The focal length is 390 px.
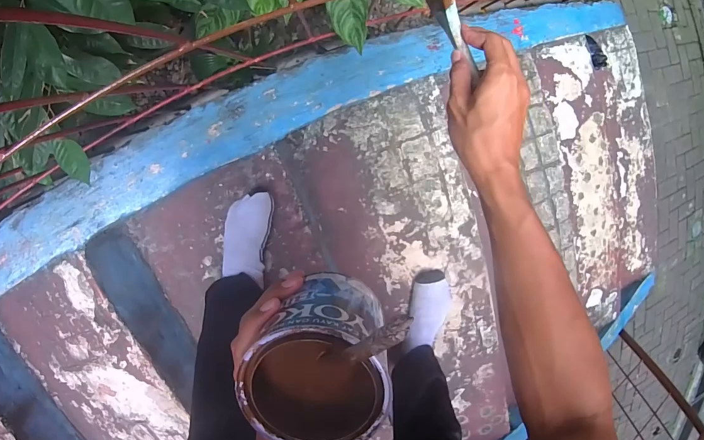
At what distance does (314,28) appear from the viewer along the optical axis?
36.23 inches

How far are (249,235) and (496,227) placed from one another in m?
0.505

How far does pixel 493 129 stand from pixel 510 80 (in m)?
0.050

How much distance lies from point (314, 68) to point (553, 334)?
2.173 feet

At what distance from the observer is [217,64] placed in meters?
0.707

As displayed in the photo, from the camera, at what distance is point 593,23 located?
121.0 centimetres

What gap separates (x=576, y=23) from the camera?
3.786ft

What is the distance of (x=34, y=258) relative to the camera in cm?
55.3

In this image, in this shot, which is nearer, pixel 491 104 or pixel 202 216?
pixel 491 104

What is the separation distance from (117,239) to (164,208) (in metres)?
0.124

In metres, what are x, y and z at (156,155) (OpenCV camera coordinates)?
(-0.356, -0.126, 0.642)

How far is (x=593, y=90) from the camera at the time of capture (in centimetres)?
129.6

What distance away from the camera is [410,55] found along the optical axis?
84.2cm

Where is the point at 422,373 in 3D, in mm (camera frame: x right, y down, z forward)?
(164, 340, 816)

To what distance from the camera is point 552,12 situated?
1.081 m

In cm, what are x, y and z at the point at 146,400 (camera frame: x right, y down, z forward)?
(-44.2, 39.1, 69.1)

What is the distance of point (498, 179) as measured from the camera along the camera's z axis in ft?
1.059

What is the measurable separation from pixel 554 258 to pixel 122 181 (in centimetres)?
68.3

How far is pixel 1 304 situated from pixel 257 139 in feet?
2.335
